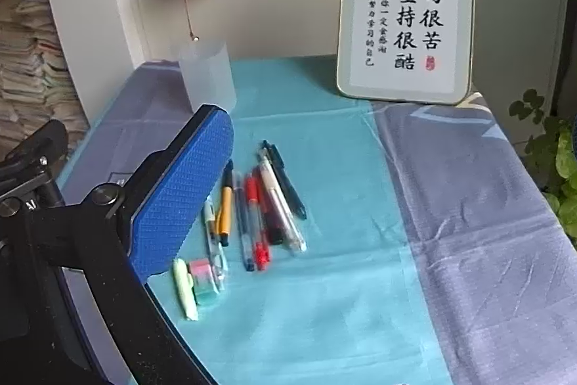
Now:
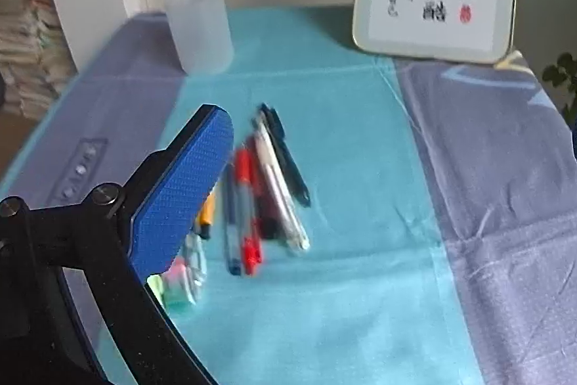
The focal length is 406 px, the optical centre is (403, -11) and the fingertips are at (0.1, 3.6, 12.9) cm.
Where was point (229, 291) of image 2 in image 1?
[245, 283]
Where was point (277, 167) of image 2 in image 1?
[279, 190]
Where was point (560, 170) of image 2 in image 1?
[505, 189]
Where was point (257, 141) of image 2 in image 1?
[262, 170]
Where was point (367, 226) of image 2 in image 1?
[348, 232]
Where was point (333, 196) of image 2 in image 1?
[321, 211]
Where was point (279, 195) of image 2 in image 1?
[281, 211]
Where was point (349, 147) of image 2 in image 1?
[335, 174]
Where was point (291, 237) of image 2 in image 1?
[292, 241]
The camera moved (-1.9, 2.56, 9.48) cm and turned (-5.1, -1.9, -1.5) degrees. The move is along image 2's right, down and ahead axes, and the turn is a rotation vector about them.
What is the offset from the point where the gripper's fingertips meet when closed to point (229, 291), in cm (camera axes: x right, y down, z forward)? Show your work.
Same point in image 1: (245, 283)
Lens distortion: too large to triangulate
Depth ≈ 20.0 cm
Right of the camera ≈ -11.9 cm
Down from the camera ≈ 20.5 cm
From the fingertips = (right, down, depth) − fingertips = (-11.9, 20.5, 20.0) − (0.1, 3.6, 12.9) = (-12.0, 16.9, 7.1) cm
Between the fingers? no
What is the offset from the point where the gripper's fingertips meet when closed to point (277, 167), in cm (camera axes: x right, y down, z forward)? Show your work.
Same point in image 1: (279, 190)
Lens distortion: too large to triangulate
Depth ≈ 30.7 cm
Right of the camera ≈ -10.7 cm
Down from the camera ≈ 15.0 cm
From the fingertips = (right, down, depth) − fingertips = (-10.7, 15.0, 30.7) − (0.1, 3.6, 12.9) = (-10.8, 11.4, 17.8) cm
Between the fingers? no
